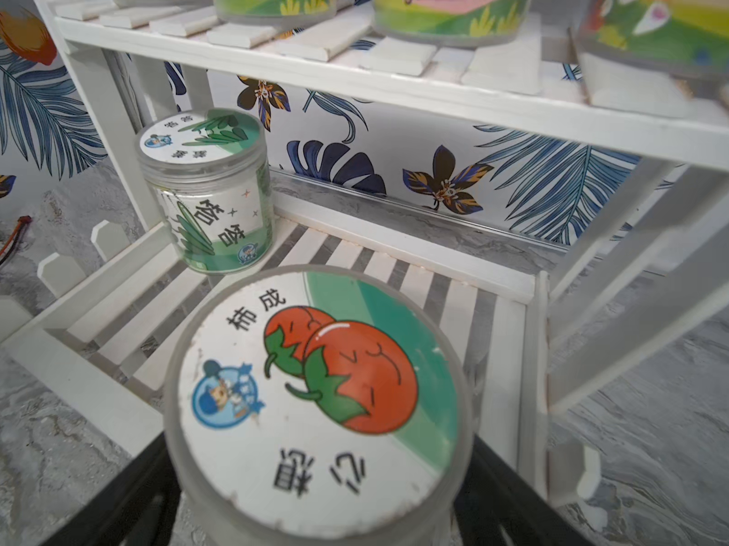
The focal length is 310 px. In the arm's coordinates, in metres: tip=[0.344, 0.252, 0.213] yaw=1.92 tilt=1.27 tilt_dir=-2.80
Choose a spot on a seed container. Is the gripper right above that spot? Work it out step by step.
Seed container: pixel (317, 393)
Spot straight below the gripper: (321, 441)
Offset right in the picture ≈ -0.001 m
Offset up in the picture ≈ -0.003 m
Picture right, in the arm's axes = (cos(yaw), sin(yaw)) = (cos(1.92), sin(1.92)) = (-0.342, 0.940)
Picture up, in the arm's axes = (-sin(yaw), cos(yaw)) = (-0.940, -0.342)
Move = offset right × picture right + offset up × picture up = -0.001 × (-0.342, 0.940) + (-0.003) × (-0.940, -0.342) = (0.003, 0.000) m
New position = tip + move = (0.344, 0.252) + (0.003, 0.000) = (0.347, 0.252) m
Distance to move = √(0.003² + 0.000²) = 0.003 m
Lined up (within 0.02 m)? 0.003 < 0.02, so yes
